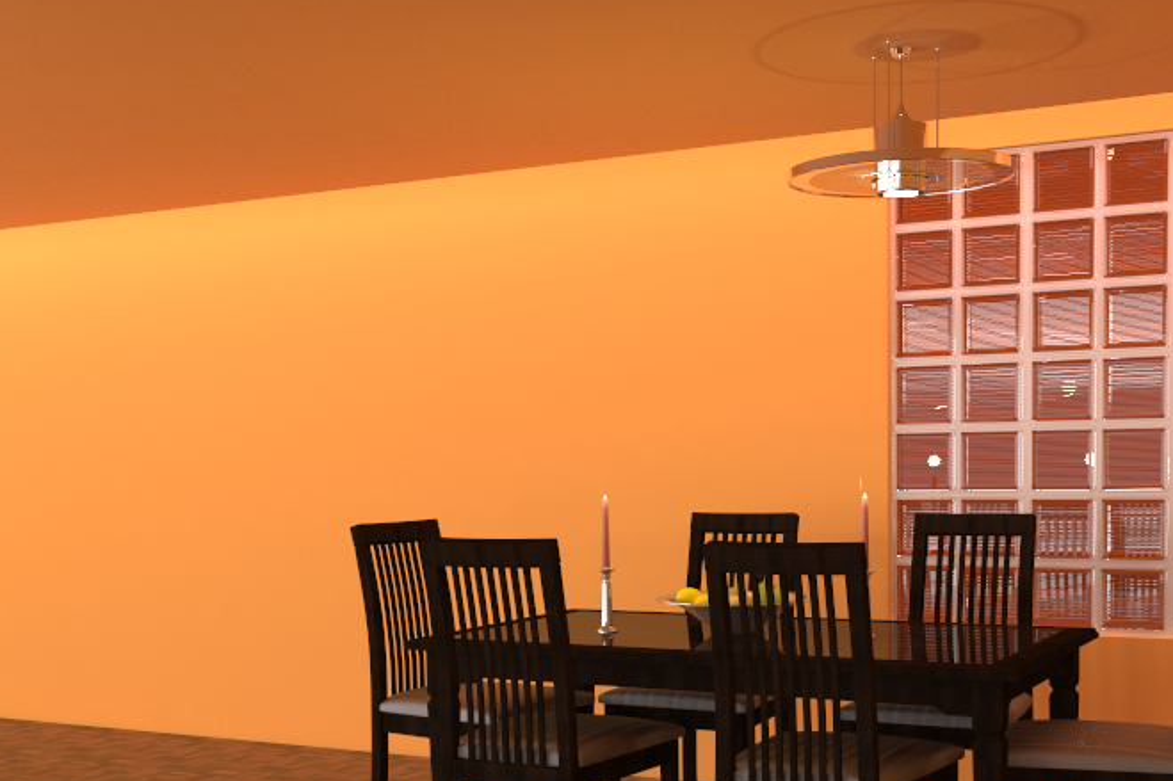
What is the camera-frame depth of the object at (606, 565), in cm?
332.9
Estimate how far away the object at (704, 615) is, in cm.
328.7
